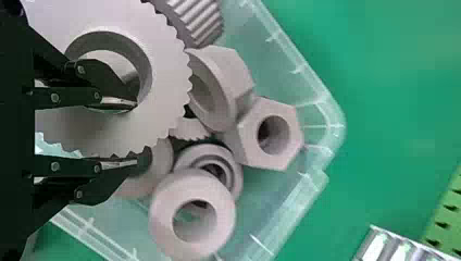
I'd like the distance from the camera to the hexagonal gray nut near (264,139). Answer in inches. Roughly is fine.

14 in

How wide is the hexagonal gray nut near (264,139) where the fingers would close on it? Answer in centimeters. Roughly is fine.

10 cm

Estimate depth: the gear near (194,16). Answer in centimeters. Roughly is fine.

26 cm

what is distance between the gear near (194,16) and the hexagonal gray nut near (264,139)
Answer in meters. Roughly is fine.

0.19 m

